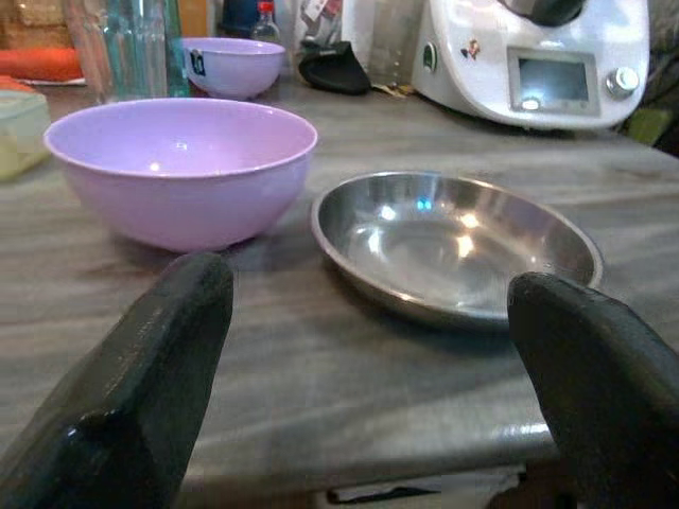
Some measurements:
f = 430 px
1. Could you tell me how far apart pixel x=540, y=237 and pixel x=638, y=407 really are, in millimetres? Answer in JSON.
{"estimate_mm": 221}
2. Can you tell if pixel x=638, y=407 is closer to the camera than pixel x=379, y=89? Answer in JSON.
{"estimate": true}
3. How far back from the lens is pixel x=64, y=355, in millimetres? Answer in JSON.
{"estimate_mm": 179}
4. Find the real distance, not the image one, between pixel x=48, y=291 and pixel x=379, y=89. In millimetres, please. Answer in JSON.
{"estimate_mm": 585}
5. I need to know which of pixel x=48, y=291 and pixel x=540, y=237 is farther from the camera. Answer in JSON.
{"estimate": "pixel x=540, y=237"}
